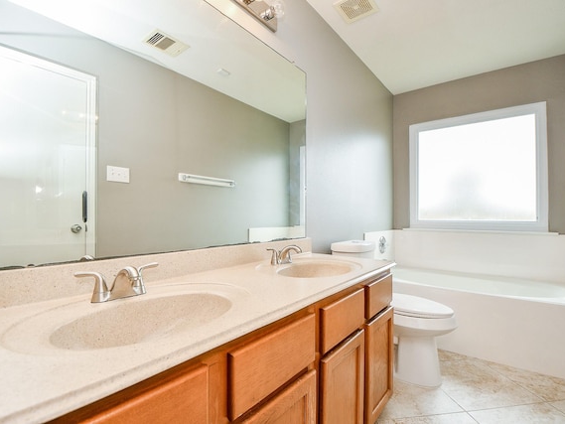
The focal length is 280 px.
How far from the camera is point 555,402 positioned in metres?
1.58

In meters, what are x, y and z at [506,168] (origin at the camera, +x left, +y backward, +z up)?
(-2.17, -2.72, 0.42)

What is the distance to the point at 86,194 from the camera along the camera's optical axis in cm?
88

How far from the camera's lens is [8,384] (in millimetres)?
373

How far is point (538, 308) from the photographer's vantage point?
1.87 m

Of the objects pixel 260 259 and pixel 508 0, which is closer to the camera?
pixel 260 259

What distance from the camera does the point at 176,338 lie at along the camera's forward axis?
0.53 m

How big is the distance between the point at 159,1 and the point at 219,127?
0.52 m

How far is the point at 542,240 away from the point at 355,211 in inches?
66.2

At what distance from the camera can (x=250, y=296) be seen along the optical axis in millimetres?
807

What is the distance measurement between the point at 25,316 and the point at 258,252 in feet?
3.08

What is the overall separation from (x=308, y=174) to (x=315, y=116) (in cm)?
41

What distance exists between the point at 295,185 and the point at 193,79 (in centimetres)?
85

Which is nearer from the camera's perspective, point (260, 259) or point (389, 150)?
point (260, 259)

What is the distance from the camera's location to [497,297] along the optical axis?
2.01 meters

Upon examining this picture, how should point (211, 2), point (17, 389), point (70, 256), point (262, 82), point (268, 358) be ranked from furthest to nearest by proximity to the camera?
point (262, 82)
point (211, 2)
point (70, 256)
point (268, 358)
point (17, 389)

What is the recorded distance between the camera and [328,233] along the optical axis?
6.69 feet

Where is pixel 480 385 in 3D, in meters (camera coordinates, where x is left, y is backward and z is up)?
(-1.23, -1.75, -1.09)

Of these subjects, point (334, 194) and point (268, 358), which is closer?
point (268, 358)

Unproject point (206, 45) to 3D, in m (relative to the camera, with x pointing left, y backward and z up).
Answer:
(0.35, -1.25, 0.76)

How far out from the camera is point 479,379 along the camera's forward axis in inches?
71.4

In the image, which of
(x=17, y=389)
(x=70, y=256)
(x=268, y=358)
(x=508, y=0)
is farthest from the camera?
(x=508, y=0)

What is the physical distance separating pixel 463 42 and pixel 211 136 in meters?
2.32
